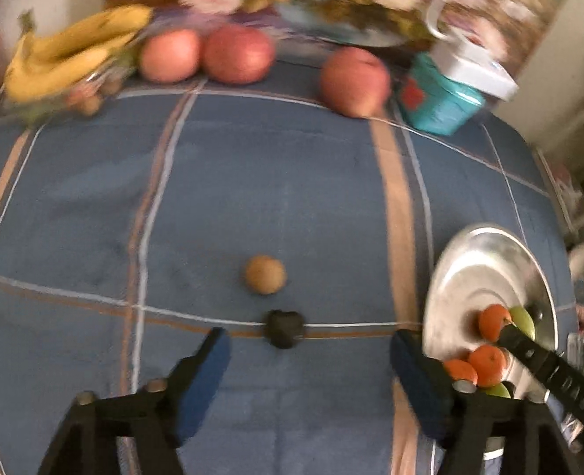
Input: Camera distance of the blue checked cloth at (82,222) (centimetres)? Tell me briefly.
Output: I'd estimate 16.8 cm.
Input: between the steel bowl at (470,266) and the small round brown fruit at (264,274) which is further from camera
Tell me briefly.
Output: The steel bowl is the more distant one.
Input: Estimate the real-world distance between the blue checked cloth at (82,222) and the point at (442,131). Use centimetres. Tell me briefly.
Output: 39.1 cm
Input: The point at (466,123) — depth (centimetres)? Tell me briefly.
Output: 32.8 cm.
